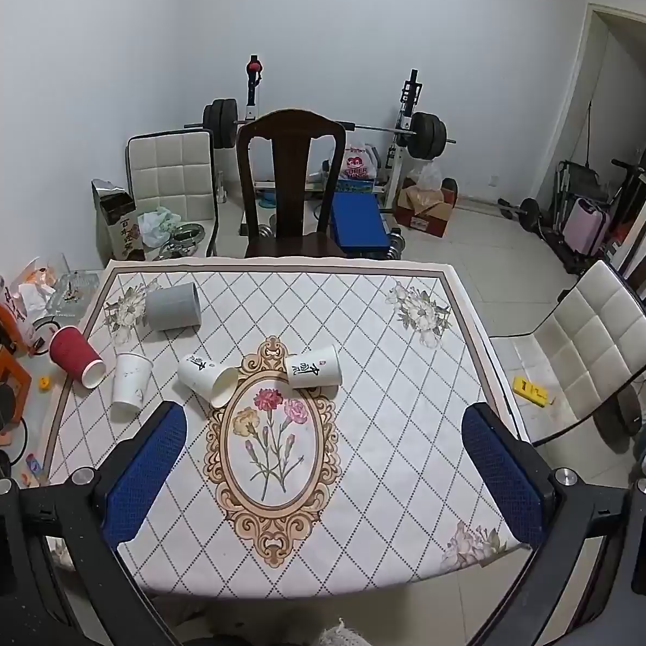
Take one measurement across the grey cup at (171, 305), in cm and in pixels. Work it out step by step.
True span ≈ 7.8 cm
Opposite edges: (168, 287), (175, 328)
Apparent span = √((175 − 168)² + (328 − 287)²) = 42 px
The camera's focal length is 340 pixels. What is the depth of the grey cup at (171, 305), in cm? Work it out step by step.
Distance from the camera = focal length × true span ÷ apparent span = 340 × 7.8 ÷ 42 = 63.1 cm
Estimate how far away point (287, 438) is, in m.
0.51
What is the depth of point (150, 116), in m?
1.35
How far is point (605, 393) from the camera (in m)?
0.76
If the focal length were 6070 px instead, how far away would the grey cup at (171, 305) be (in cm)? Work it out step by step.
Distance from the camera = focal length × true span ÷ apparent span = 6070 × 7.8 ÷ 42 = 1127.3 cm
